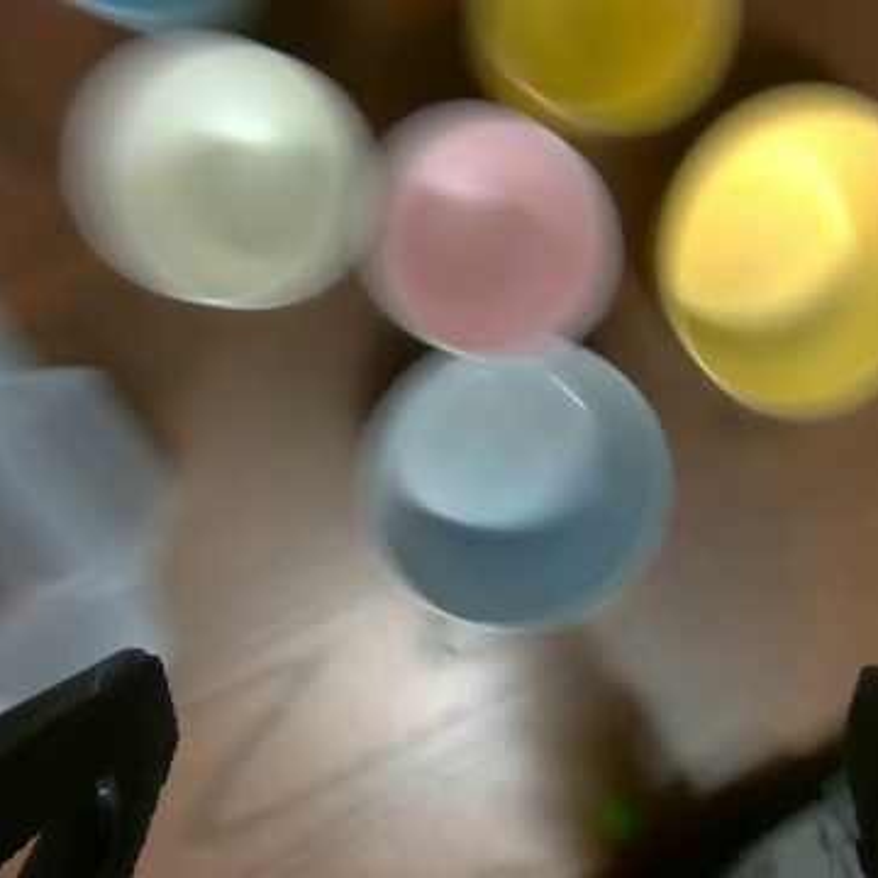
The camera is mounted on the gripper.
The hand-frame displacement from the fingertips to the yellow bowl @ (801, 228) is 0.131 m right, 0.010 m up and 0.282 m forward.
The approach-axis offset between the TCP and the blue bowl @ (518, 464) is 0.242 m.
The sideways correction needed to align the end effector with the blue bowl @ (518, 464) is 0.007 m right.
